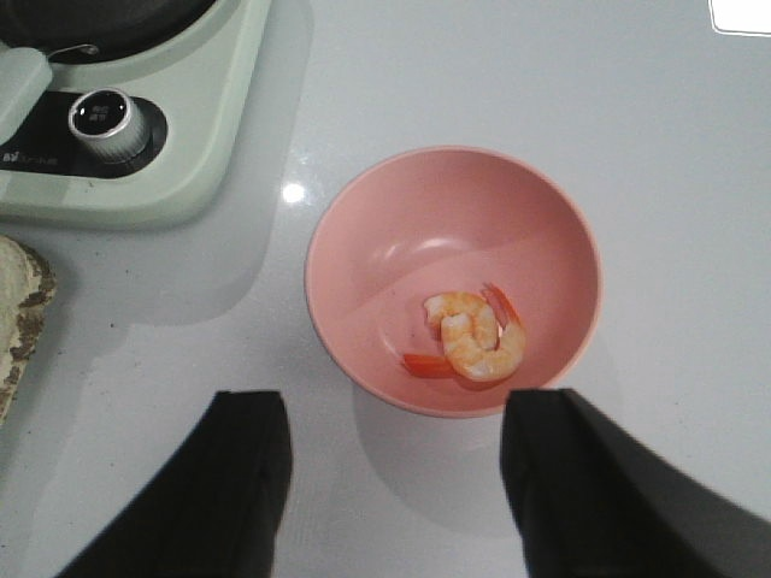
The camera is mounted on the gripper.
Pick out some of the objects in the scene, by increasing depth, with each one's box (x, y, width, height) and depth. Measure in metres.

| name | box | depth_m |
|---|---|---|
| cooked shrimp | [404, 284, 122, 98] | 0.299 |
| pink bowl | [306, 147, 295, 271] | 0.320 |

